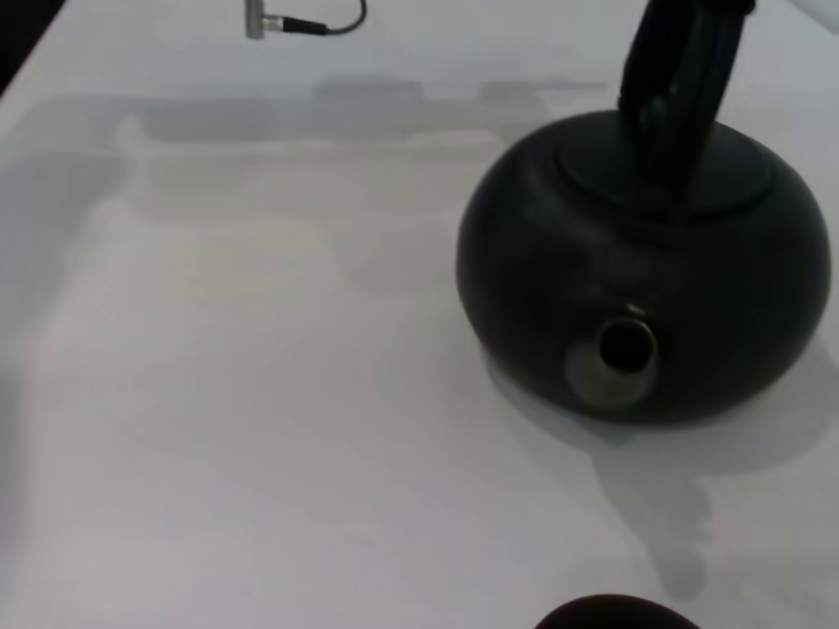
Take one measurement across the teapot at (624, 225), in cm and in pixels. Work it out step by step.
Real size ~ 12.1 cm
Endpoints: (457, 278), (794, 172)
Size in pixels = sqrt((794 - 457)**2 + (278 - 172)**2) = 353 px
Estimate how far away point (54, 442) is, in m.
0.28
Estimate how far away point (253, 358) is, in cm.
32.0
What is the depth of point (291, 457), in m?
0.28
